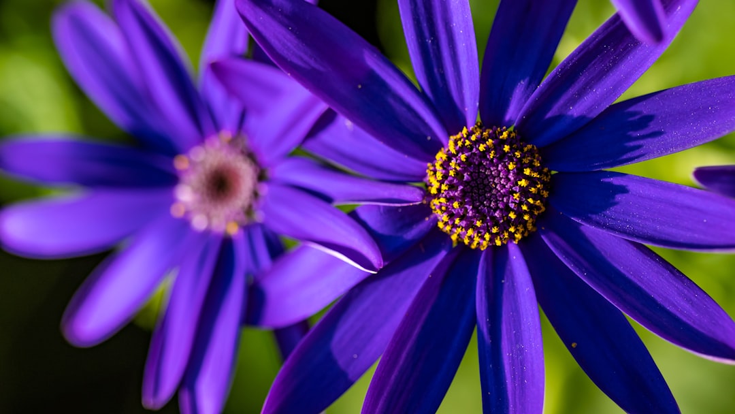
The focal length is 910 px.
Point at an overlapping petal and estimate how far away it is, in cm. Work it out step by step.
Position in the image: (180, 323)
Opposite edges: (150, 408), (209, 235)
Apparent span = sqrt((209 - 150)**2 + (408 - 235)**2) = 183 px
Real span ~ 2.0 cm
Distance = focal length * real span / apparent span = 910 * 2.0 / 183 = 9.9 cm
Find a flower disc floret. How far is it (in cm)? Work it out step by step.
Position in the image: (488, 187)
Opposite edges: (480, 249), (494, 127)
Apparent span = sqrt((494 - 480)**2 + (249 - 127)**2) = 123 px
Real span ~ 1.1 cm
Distance = focal length * real span / apparent span = 910 * 1.1 / 123 = 8.1 cm
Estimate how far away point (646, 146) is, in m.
0.079
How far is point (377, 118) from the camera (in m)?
0.082
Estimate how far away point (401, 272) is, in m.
0.085
